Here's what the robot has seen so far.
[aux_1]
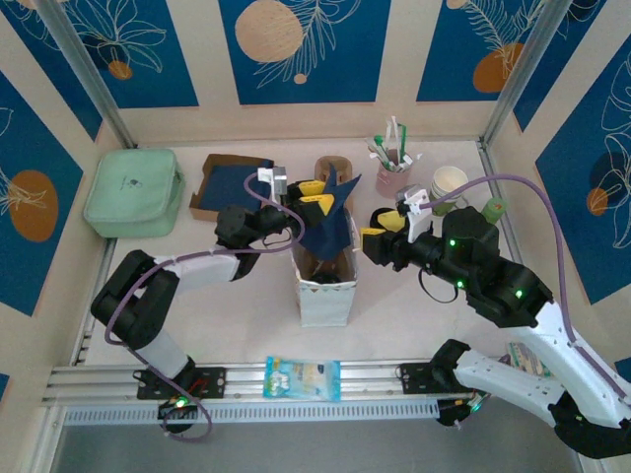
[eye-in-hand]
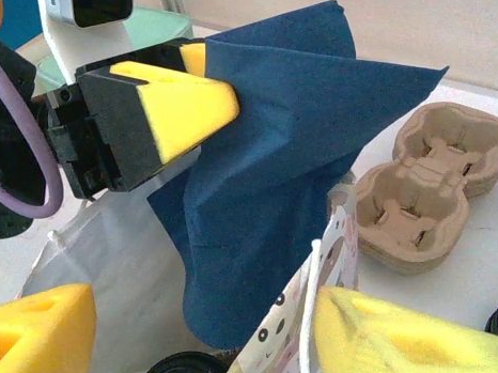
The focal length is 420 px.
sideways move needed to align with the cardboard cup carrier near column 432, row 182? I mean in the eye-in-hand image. 23.4 cm to the right
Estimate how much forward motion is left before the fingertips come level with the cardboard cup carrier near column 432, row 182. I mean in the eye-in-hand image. 30.4 cm
